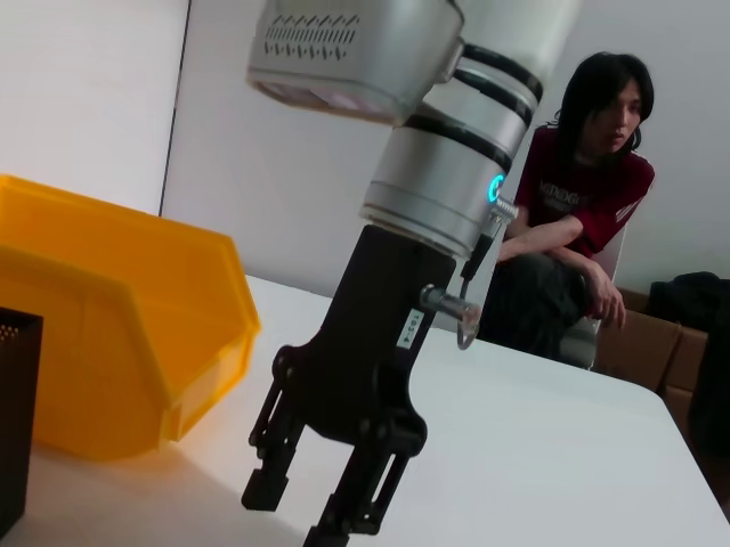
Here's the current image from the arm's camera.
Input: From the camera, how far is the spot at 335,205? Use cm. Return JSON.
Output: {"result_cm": 81.0}
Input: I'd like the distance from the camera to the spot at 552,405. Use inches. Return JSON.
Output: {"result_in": 25.2}
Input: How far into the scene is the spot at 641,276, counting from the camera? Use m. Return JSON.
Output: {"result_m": 2.882}
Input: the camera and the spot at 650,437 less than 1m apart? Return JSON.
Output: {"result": true}
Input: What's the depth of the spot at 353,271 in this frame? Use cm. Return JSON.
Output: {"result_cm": 30.8}
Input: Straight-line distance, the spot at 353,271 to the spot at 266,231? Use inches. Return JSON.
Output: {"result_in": 21.2}
